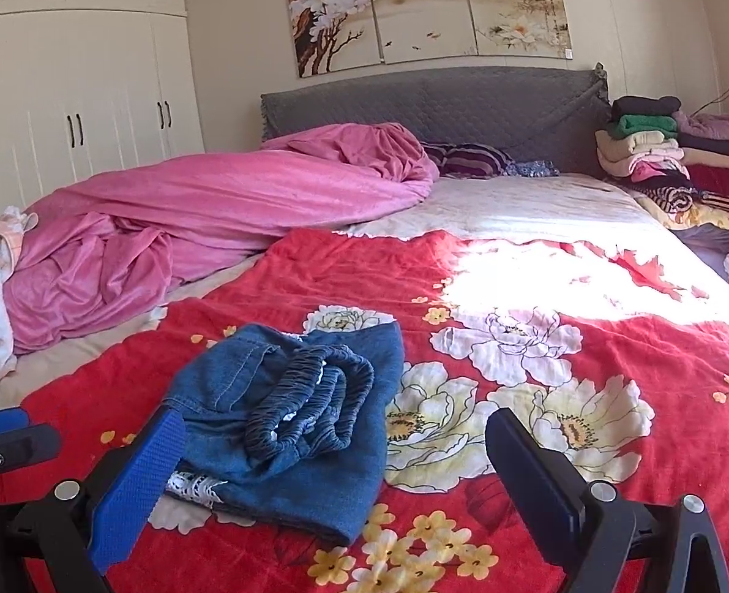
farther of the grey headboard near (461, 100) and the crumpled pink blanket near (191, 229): the grey headboard
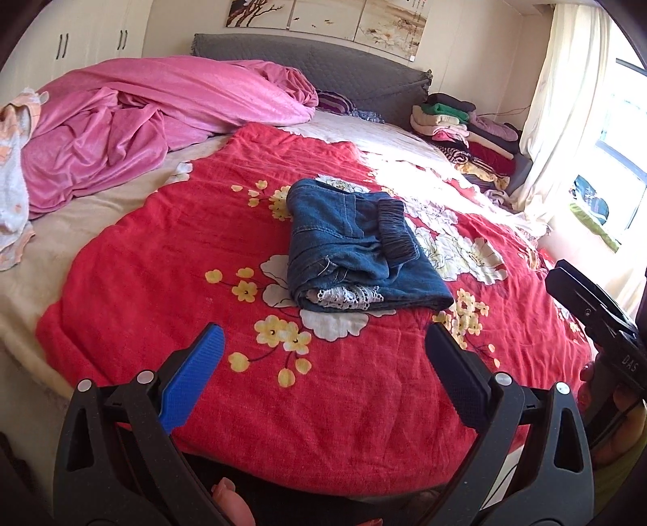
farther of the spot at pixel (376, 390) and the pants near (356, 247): the pants near (356, 247)
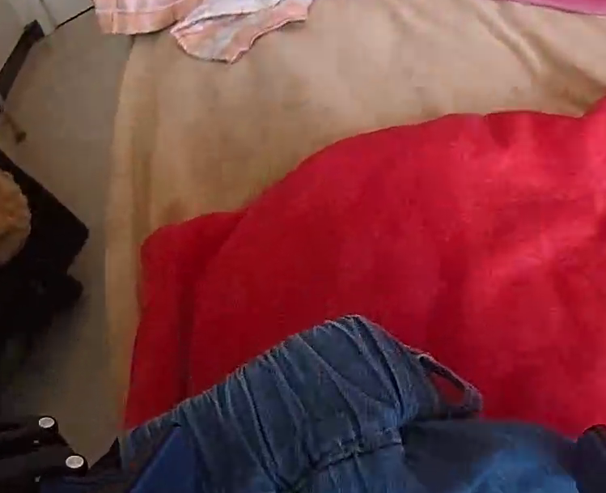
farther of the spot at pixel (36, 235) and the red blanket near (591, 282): the spot at pixel (36, 235)
